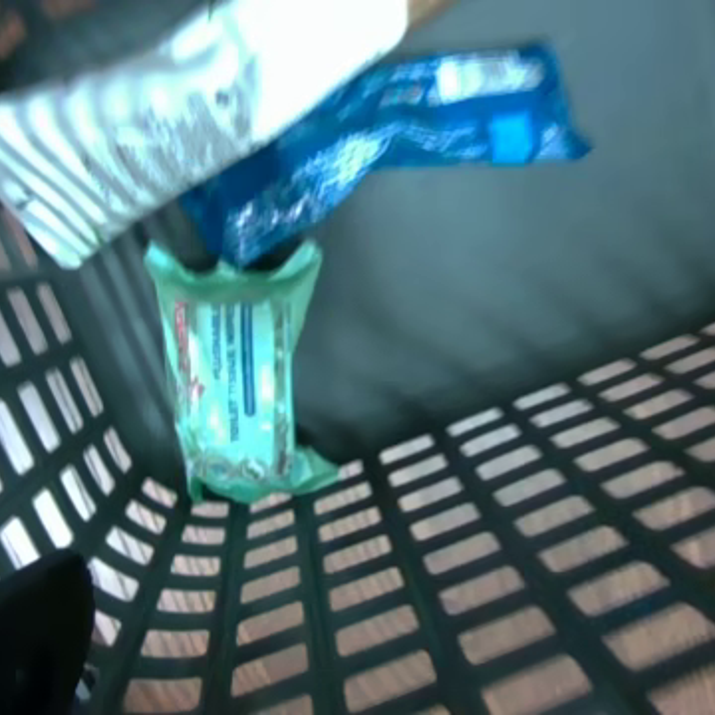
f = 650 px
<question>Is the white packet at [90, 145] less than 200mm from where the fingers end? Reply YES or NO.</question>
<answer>NO</answer>
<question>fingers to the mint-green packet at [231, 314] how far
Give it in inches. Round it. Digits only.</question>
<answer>8</answer>
